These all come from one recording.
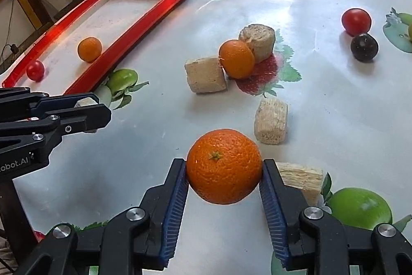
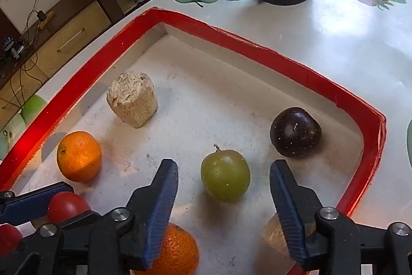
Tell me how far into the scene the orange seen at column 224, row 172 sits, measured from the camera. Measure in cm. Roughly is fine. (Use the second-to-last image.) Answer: 10
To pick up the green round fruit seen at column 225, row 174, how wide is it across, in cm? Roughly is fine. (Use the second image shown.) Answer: 3
